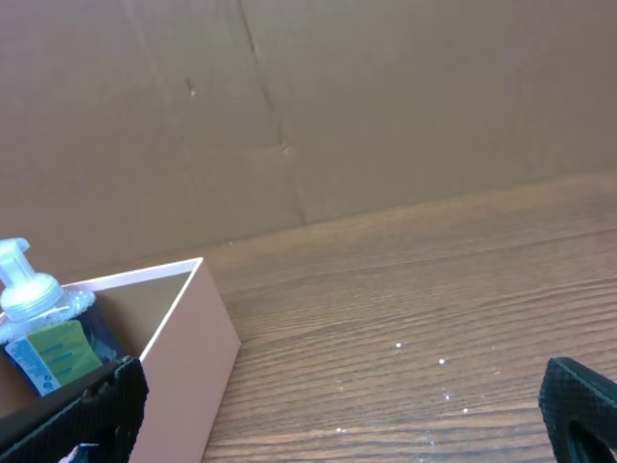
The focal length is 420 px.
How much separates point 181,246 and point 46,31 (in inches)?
13.43

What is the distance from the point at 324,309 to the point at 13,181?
547mm

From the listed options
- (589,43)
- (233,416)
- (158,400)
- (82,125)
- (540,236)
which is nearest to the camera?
(158,400)

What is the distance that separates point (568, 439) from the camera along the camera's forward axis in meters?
0.08

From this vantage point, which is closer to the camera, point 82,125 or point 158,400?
point 158,400

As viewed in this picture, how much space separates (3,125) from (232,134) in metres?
0.33

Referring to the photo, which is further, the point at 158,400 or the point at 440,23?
the point at 440,23

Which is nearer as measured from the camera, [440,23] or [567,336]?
[567,336]

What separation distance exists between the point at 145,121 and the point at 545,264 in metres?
0.54

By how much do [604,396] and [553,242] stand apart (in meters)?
0.42

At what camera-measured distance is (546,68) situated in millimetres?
510

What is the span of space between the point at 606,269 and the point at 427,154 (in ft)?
0.91

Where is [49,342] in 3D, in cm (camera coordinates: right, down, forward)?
(-21.9, 9.4, 36.7)

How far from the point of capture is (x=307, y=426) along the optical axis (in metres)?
0.31

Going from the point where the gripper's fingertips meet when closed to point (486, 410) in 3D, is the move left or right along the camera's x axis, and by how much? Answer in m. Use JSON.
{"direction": "right", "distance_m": 0.117}

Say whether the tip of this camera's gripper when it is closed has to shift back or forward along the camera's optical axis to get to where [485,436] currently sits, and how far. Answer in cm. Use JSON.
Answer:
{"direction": "forward", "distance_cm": 16.9}

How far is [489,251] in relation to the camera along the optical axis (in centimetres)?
45.1

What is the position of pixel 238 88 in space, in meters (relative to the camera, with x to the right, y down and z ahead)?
(-0.093, -0.193, 0.568)

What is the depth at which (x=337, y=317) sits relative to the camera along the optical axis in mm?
422

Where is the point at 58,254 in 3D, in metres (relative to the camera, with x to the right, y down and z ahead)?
(-0.417, 0.038, 0.725)

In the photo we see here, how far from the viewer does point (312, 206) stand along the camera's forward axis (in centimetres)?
63.6

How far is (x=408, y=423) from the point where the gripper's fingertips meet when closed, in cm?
22.9

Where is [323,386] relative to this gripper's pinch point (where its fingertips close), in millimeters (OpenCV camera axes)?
(6, 93, 249)

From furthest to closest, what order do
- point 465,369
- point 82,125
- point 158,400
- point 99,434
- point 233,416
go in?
point 82,125
point 233,416
point 465,369
point 158,400
point 99,434

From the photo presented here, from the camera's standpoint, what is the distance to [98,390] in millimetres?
82

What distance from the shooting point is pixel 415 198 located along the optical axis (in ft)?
2.01

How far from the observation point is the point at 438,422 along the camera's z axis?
284mm
